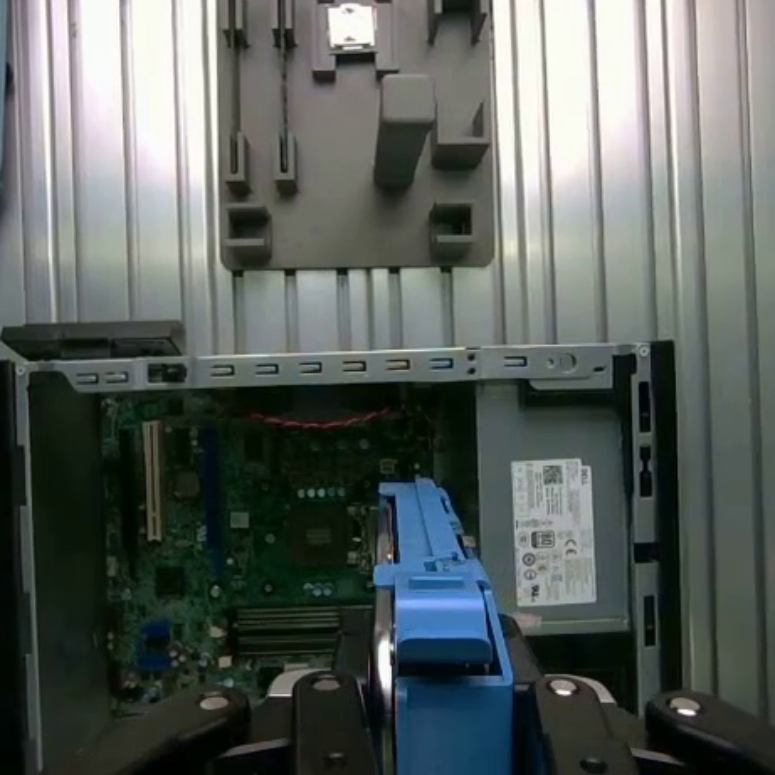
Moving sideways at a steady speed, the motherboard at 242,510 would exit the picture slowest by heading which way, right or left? right
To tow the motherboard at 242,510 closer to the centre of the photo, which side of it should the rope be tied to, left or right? right
